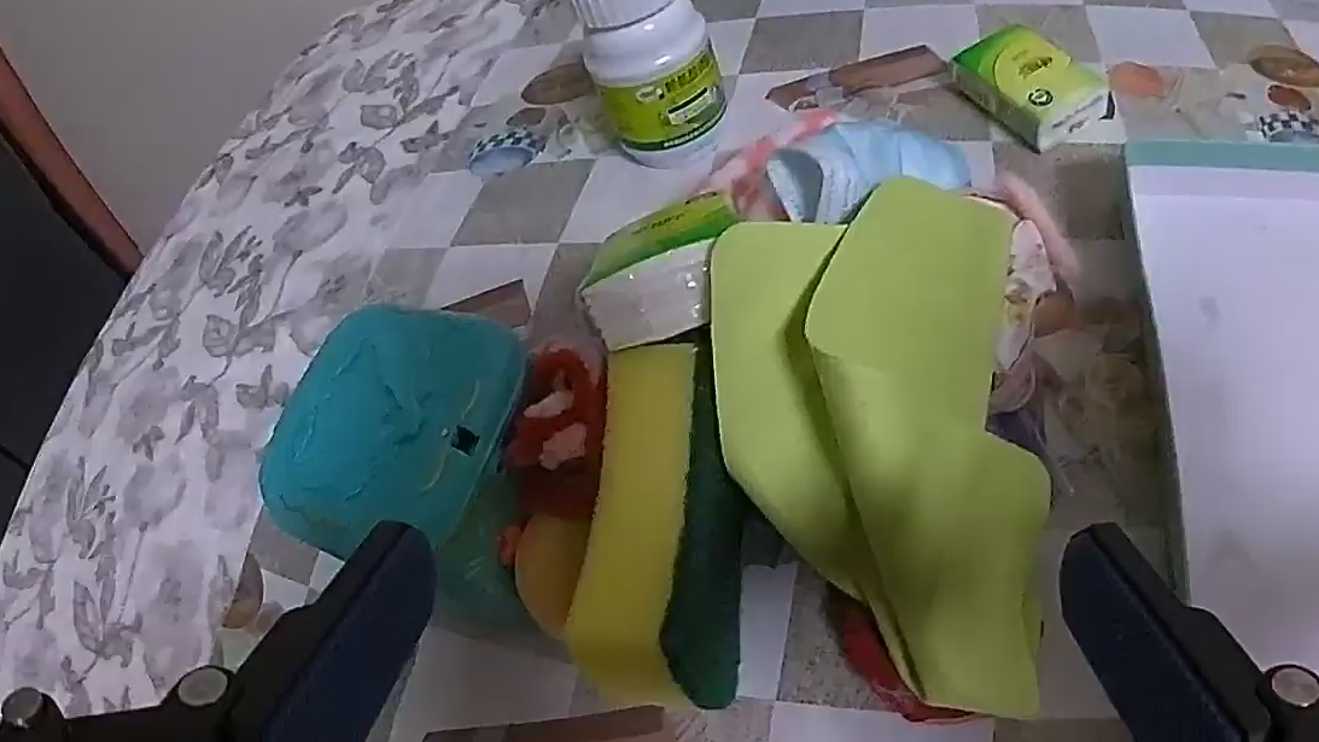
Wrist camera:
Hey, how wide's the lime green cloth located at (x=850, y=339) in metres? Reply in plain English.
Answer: The lime green cloth located at (x=850, y=339) is approximately 0.074 metres in width.
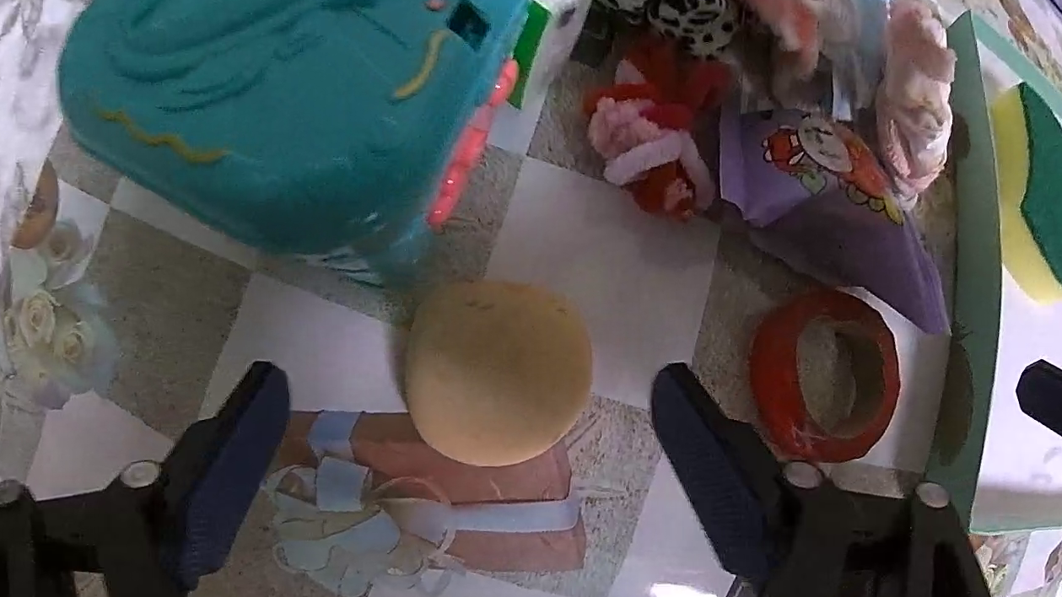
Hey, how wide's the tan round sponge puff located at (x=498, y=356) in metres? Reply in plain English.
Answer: The tan round sponge puff located at (x=498, y=356) is approximately 0.050 metres in width.
